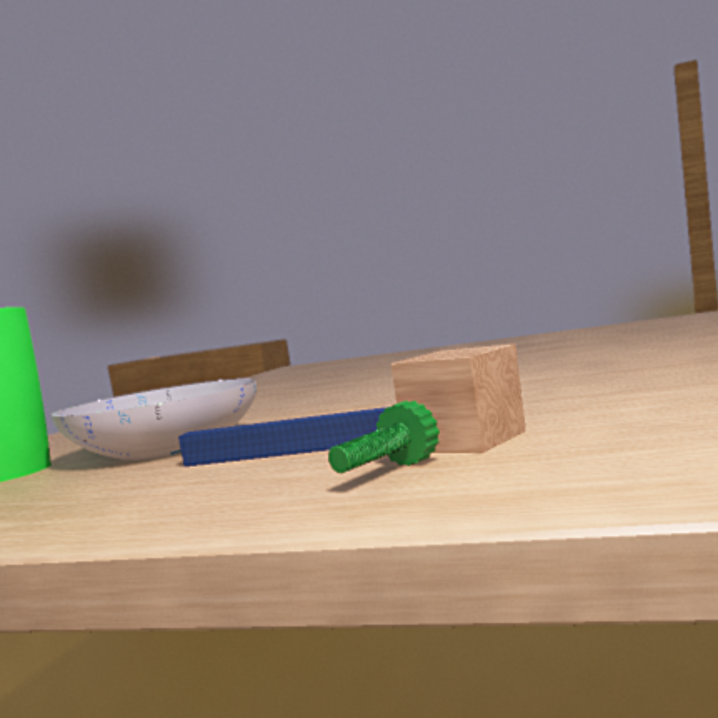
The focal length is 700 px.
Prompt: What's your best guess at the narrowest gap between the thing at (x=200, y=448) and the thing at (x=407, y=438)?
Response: roughly 4.2 cm

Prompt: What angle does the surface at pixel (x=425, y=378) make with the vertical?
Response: roughly 0°

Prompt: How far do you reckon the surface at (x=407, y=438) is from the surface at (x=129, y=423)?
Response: roughly 18.6 cm

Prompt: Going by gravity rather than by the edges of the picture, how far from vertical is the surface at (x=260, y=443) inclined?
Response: roughly 0°

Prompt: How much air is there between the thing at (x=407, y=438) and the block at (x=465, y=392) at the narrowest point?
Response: roughly 1.4 cm

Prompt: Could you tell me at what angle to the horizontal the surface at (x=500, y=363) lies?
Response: roughly 90°

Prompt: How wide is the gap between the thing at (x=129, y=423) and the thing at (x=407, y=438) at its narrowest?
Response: roughly 14.1 cm

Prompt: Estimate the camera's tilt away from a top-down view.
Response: roughly 86°

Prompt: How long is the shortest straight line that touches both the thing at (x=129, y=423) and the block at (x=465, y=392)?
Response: roughly 13.5 cm

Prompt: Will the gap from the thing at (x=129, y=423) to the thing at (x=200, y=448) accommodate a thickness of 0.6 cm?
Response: yes

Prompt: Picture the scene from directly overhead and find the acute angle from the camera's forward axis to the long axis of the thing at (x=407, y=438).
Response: roughly 40°

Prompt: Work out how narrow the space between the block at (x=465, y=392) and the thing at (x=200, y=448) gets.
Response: roughly 0.9 cm

